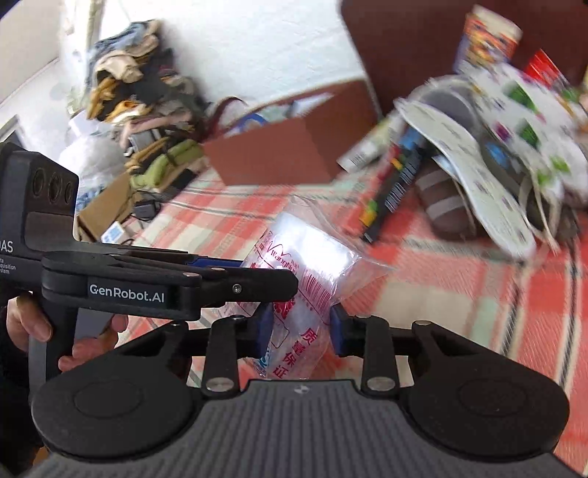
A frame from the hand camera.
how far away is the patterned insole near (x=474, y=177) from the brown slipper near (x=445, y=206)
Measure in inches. About 1.5 in, straight-line.
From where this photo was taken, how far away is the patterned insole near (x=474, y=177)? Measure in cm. Close to 18.0 cm.
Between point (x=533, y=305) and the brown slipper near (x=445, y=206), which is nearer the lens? Point (x=533, y=305) is closer to the camera.
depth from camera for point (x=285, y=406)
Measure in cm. 5.0 cm or so.
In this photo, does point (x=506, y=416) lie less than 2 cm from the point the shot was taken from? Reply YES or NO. NO.
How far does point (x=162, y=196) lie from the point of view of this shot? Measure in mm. Somewhere near 696 mm.
